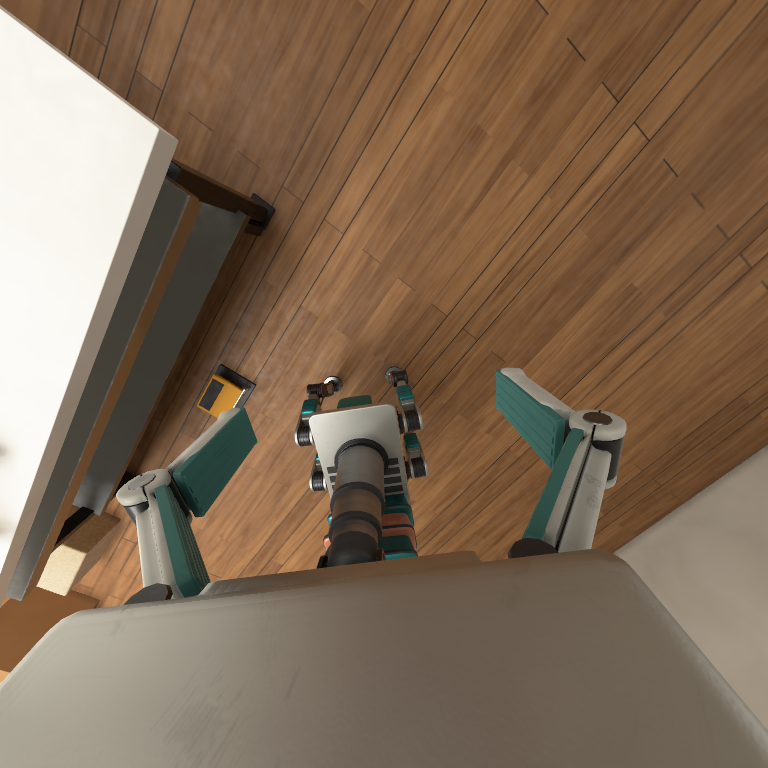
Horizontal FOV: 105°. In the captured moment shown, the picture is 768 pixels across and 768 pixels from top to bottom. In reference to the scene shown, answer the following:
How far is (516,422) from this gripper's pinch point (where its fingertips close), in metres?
0.078

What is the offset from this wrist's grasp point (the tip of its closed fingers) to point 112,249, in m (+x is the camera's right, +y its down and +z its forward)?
(-0.476, -0.253, 0.349)

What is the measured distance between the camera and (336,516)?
762mm

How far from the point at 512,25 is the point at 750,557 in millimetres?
2718

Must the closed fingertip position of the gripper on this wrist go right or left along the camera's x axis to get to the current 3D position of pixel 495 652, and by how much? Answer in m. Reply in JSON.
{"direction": "right", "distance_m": 0.021}

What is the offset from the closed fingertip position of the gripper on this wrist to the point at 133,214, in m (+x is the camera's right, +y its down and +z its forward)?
(-0.429, -0.309, 0.337)

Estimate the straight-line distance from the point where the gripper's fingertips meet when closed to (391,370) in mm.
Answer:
1328

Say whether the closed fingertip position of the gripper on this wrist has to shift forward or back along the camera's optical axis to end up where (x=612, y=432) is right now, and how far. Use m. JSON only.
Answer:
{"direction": "back", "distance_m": 0.073}

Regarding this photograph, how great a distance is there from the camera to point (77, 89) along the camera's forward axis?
0.438 m

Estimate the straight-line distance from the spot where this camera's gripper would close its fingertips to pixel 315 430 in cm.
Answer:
88.0

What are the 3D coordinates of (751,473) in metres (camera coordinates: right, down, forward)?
(2.180, 0.531, 1.733)

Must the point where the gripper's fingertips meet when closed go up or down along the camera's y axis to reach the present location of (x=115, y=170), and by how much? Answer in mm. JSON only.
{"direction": "up", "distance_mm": 361}

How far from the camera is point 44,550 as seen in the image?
1.076m

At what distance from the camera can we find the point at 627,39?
1053mm

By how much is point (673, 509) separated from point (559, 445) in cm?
270.7

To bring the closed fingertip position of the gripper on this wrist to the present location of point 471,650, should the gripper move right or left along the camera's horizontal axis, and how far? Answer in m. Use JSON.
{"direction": "right", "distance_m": 0.018}

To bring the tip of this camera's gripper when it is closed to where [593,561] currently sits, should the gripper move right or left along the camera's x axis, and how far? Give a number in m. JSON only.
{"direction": "right", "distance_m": 0.039}

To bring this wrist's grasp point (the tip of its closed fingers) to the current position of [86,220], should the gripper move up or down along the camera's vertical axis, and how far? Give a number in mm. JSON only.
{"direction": "up", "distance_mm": 295}

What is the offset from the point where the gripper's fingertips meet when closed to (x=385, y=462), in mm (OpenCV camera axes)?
(13, 269, 880)

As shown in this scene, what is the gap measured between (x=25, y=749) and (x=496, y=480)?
2000 millimetres
